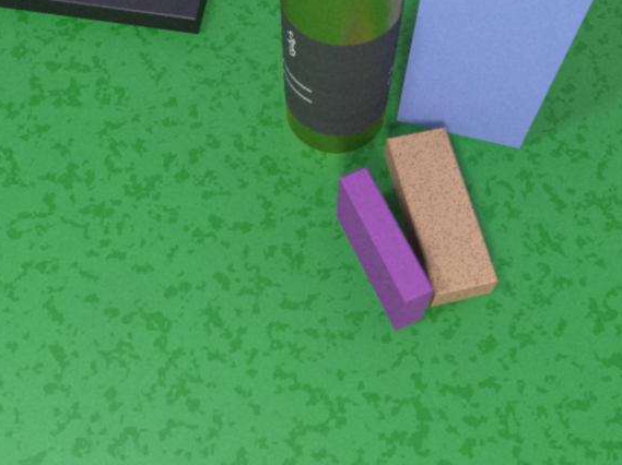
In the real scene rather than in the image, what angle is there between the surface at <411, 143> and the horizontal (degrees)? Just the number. 0
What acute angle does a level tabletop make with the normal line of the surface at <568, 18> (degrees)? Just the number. 0
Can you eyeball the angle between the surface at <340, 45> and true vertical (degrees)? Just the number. 1
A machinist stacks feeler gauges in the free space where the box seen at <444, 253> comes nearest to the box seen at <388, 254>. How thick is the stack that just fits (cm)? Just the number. 0.6
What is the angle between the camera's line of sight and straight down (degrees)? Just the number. 23
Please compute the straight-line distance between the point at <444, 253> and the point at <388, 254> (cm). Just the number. 3.3
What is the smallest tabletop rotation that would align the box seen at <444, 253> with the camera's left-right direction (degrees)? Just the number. 77
